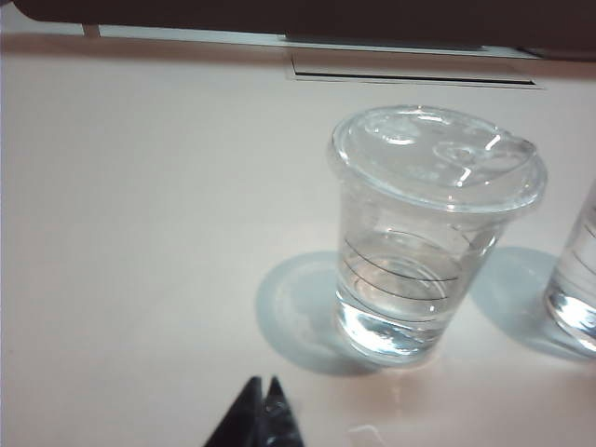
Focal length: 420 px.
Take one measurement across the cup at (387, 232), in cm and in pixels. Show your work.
Physical size: about 12.1 cm
Endpoints: (338, 301), (471, 117)
Apparent size = sqrt((471 - 338)^2 + (301 - 117)^2) = 227 px
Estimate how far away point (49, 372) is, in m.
0.226
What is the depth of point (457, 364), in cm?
24.8
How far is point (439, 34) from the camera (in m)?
0.734
